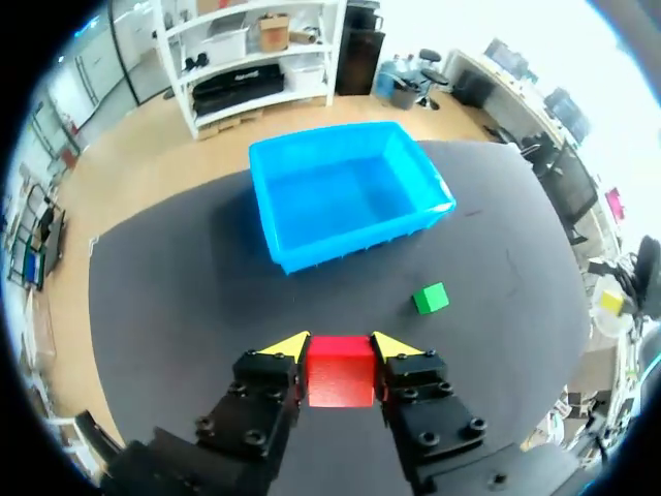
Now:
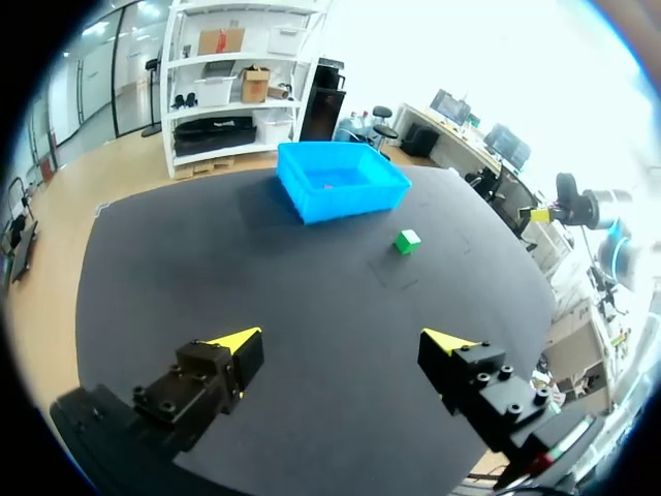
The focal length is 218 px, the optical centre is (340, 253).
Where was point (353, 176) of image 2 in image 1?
[377, 168]
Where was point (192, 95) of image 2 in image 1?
[203, 55]
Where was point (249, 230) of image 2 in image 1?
[223, 284]
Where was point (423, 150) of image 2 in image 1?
[477, 99]
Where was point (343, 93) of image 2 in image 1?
[382, 34]
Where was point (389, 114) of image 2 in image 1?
[438, 58]
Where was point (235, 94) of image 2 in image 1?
[254, 44]
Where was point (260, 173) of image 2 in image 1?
[245, 178]
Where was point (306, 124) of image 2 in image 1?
[341, 68]
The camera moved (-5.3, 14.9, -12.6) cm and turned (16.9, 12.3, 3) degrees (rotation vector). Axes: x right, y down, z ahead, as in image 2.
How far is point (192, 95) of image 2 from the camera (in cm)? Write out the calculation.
In image 1: (203, 55)
Lens distortion: too large to triangulate
Depth by eye ~ 97.4 cm
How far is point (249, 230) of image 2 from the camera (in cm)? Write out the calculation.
In image 1: (223, 284)
Lens distortion: too large to triangulate
Depth by eye ~ 31.4 cm
